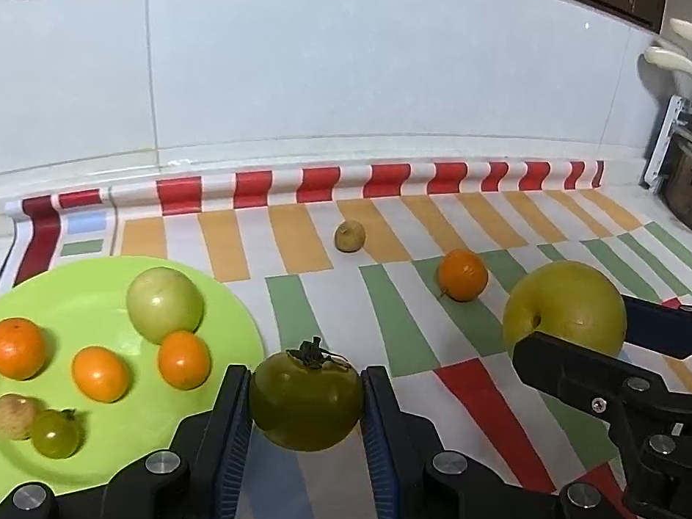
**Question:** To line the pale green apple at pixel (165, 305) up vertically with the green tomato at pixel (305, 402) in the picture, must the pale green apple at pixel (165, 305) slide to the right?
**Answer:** yes

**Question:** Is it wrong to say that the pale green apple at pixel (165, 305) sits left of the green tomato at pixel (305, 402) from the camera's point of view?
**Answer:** no

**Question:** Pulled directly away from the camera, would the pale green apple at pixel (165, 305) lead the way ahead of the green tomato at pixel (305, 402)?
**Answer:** yes

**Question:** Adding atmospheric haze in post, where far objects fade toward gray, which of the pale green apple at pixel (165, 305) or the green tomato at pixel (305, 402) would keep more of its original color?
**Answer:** the green tomato

